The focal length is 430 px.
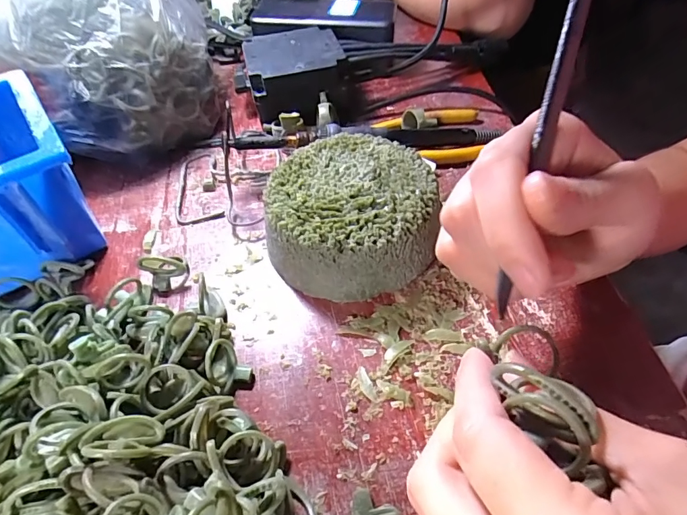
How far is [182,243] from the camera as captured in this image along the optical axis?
0.967 ft

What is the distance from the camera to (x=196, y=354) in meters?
0.232

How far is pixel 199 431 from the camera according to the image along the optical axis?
0.170 m

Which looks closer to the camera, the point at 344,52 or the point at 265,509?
the point at 265,509

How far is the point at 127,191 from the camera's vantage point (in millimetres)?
334

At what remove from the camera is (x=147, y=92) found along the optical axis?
322 millimetres

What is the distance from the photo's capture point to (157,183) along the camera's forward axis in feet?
1.103

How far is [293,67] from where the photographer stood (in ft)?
1.103

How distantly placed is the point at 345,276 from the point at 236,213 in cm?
10.9

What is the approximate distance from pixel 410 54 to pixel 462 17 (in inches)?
4.42

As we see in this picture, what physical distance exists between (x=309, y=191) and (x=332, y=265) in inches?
1.83

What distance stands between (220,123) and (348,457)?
30.1 centimetres

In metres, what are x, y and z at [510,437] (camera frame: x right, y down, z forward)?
(0.040, 0.043, 0.103)

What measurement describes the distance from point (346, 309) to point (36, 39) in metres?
0.265

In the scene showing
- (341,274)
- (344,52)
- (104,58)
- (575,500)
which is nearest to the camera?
(575,500)

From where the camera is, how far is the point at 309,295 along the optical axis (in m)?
0.256

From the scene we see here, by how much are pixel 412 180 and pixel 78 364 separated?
192 millimetres

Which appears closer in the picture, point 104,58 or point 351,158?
point 351,158

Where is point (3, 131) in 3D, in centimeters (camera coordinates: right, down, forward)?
(-23.4, -8.6, 30.5)

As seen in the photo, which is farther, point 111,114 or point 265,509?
point 111,114

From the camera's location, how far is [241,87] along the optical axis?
14.49 inches

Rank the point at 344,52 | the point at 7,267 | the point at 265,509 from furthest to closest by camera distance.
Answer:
the point at 344,52 → the point at 7,267 → the point at 265,509

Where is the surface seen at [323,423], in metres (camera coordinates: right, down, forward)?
(-0.009, 0.080, 0.207)
